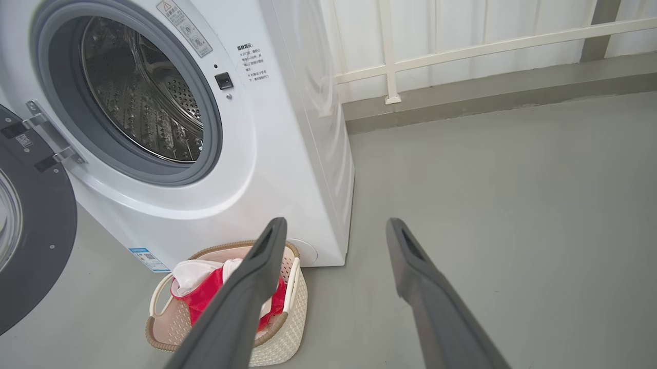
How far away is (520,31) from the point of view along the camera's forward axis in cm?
101.0

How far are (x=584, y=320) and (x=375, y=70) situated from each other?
3.650 ft

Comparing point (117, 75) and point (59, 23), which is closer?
point (59, 23)

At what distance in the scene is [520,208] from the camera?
623 millimetres

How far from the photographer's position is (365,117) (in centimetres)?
114.6

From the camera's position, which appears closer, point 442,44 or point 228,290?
point 228,290

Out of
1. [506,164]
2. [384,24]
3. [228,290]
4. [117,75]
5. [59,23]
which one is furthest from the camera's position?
[384,24]

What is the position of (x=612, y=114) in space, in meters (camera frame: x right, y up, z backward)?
(0.980, 0.313, -0.825)

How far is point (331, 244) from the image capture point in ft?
1.79

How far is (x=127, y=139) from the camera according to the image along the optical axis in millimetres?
548

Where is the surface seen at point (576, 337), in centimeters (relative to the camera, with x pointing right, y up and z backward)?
(40.3, -21.6, -39.2)

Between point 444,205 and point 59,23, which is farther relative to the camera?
point 444,205

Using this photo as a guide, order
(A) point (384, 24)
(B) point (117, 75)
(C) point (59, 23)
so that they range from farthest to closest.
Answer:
(A) point (384, 24), (B) point (117, 75), (C) point (59, 23)

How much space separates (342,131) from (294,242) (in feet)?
1.22

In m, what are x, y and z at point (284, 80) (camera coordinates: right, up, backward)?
(-0.060, 0.170, -0.345)

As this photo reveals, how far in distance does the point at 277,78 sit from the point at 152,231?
0.50 metres

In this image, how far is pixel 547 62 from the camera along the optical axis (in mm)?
1084

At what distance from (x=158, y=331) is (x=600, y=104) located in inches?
59.69

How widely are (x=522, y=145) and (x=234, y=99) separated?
2.932 feet

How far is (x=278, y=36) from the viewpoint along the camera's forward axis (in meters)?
0.33

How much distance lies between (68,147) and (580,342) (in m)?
0.98

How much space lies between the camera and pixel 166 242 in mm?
620

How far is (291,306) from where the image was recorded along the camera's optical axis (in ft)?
1.38
